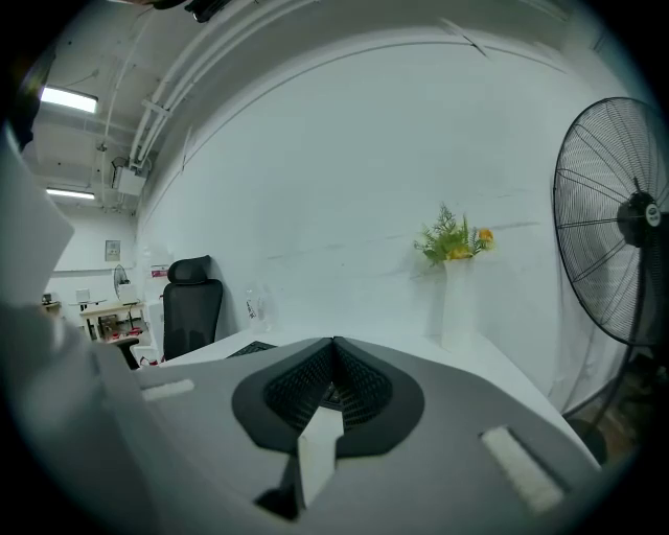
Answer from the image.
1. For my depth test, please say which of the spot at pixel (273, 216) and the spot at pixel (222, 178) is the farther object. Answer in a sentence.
Depth comparison of the spot at pixel (273, 216) and the spot at pixel (222, 178): the farther is the spot at pixel (222, 178).
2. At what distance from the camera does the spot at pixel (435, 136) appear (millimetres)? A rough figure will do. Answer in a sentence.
In this image, the depth of the spot at pixel (435, 136) is roughly 390 mm.
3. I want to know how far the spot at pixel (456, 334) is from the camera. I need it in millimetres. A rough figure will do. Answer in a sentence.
The range from the camera to the spot at pixel (456, 334) is 311 mm.
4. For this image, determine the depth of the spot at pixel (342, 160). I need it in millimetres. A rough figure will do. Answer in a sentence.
Measured from the camera, the spot at pixel (342, 160) is 507 mm away.
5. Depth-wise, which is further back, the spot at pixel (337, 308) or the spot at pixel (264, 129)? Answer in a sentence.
Of the two, the spot at pixel (337, 308) and the spot at pixel (264, 129), the farther is the spot at pixel (264, 129).
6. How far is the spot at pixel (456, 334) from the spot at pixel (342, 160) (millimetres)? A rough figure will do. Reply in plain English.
Straight-line distance, the spot at pixel (456, 334) to the spot at pixel (342, 160): 637 mm.
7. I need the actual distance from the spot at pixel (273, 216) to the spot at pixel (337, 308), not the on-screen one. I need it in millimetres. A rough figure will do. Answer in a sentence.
Measured in 3D, the distance from the spot at pixel (273, 216) to the spot at pixel (337, 308) is 445 mm.
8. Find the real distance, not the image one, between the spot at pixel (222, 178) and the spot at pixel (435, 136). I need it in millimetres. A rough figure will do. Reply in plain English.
Straight-line distance, the spot at pixel (222, 178) to the spot at pixel (435, 136): 1081 mm.
